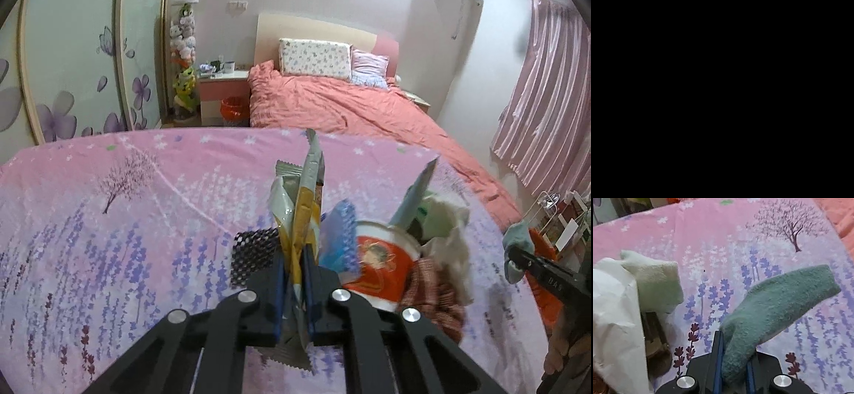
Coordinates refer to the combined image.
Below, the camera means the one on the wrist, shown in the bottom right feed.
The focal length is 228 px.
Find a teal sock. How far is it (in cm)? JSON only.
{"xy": [772, 307], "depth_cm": 11.3}
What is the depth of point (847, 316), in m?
0.18
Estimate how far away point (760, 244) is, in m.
0.27
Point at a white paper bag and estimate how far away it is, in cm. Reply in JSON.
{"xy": [606, 315], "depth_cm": 14.8}
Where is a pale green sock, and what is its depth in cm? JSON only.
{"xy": [654, 282], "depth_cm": 17.7}
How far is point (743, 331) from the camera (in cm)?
10.7
